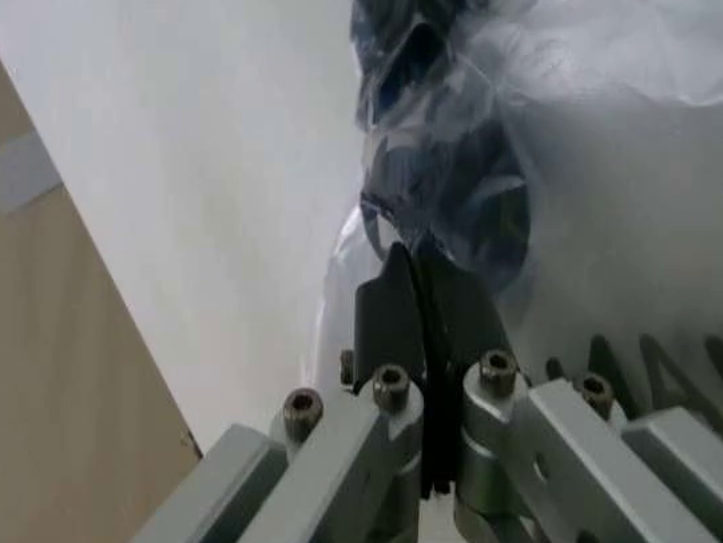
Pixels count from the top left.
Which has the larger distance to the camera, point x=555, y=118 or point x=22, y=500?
Point x=22, y=500.
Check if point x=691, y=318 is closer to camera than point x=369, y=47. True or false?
True.
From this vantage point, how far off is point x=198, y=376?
Approximately 66.8 centimetres.
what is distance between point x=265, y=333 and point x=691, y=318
Approximately 37.5 centimetres.
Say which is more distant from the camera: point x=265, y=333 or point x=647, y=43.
Point x=265, y=333.
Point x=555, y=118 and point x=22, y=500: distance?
Approximately 212.8 centimetres.
